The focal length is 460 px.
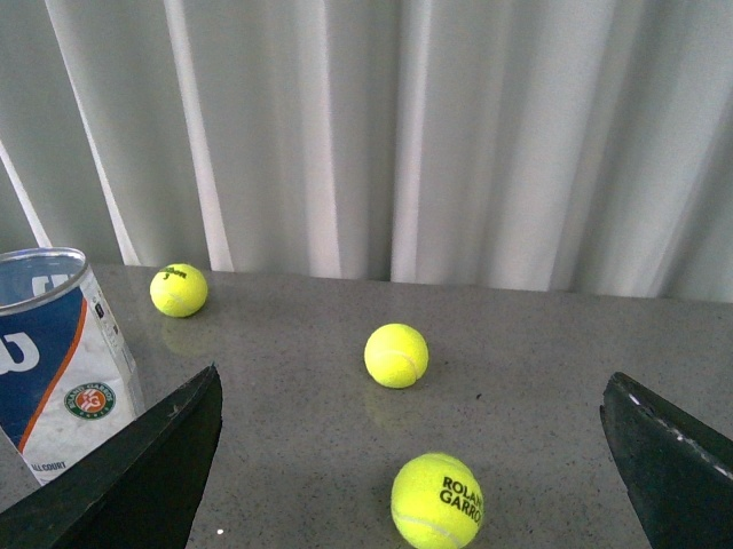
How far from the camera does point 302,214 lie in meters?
0.656

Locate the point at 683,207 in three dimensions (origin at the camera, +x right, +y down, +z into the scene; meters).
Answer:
(0.411, -0.095, 0.588)

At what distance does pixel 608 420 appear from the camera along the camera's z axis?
0.320 feet

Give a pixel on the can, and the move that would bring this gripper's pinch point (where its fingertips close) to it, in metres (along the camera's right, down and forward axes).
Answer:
[56, 359], offset (-0.186, 0.023, 0.160)

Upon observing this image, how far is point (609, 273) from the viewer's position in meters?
0.687

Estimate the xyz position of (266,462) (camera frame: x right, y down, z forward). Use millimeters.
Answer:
(-89, 162, 402)

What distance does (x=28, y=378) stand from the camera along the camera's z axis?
0.257m

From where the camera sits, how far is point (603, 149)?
589 mm

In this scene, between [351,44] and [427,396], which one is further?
[351,44]

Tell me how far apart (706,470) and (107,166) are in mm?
698

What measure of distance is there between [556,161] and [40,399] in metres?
0.571

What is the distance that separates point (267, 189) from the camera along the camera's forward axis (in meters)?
0.651

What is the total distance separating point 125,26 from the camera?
0.543 meters

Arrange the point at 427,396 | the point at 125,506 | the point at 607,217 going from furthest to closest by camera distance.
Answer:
the point at 607,217 → the point at 427,396 → the point at 125,506

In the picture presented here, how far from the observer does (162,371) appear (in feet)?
1.660

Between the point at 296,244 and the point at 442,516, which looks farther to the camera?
the point at 296,244

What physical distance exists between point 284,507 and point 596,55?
552mm

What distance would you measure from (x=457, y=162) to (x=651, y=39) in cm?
25.3
